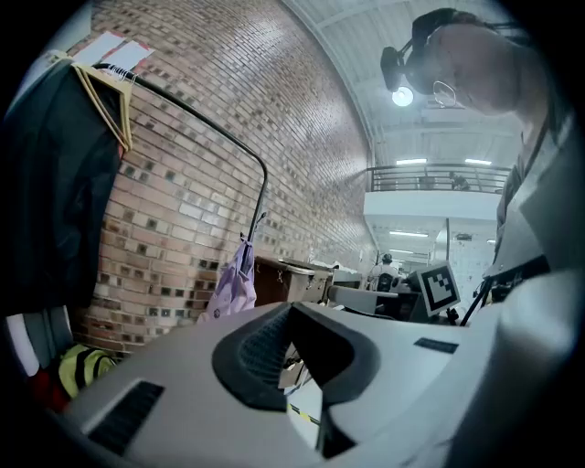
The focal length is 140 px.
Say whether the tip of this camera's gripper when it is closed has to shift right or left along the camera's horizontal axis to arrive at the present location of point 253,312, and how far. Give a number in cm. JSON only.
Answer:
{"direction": "left", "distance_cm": 3.8}

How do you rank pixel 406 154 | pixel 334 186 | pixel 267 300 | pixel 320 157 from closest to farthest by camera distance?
pixel 267 300
pixel 320 157
pixel 334 186
pixel 406 154

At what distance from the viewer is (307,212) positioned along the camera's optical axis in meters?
1.395

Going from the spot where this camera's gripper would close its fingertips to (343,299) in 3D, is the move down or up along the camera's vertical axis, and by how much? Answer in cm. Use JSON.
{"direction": "down", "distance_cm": 4.3}

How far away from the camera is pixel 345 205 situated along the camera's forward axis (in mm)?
2238

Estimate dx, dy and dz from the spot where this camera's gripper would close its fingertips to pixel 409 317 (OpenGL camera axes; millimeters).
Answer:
(139, -54, -20)

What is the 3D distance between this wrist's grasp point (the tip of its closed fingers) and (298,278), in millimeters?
600

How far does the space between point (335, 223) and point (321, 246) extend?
0.513 meters

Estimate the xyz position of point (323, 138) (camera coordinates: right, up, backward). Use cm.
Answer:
(38.2, 124.0, -156.2)

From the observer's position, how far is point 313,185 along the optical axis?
1.446 m

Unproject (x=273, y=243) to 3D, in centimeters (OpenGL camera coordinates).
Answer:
(-15.5, -7.5, -106.5)

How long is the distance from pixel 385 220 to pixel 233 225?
13.021 ft

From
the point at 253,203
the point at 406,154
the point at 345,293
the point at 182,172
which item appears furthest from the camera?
the point at 406,154

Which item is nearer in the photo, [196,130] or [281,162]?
[196,130]

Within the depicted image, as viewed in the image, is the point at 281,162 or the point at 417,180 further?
the point at 417,180

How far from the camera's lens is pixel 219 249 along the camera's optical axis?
0.741 meters

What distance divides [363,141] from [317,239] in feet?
12.588

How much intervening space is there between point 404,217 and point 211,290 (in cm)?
394.9

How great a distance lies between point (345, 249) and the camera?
2436 millimetres

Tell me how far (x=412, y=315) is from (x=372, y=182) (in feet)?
14.328

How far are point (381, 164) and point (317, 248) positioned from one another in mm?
4992

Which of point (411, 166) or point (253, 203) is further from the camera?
point (411, 166)

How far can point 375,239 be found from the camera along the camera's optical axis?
5.047 m

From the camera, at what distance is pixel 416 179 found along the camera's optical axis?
2.966 m

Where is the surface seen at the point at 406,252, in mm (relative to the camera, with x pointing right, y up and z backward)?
(4813, -803, -4928)

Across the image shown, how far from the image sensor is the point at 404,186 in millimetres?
3147

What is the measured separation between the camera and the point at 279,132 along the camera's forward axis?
1001 mm
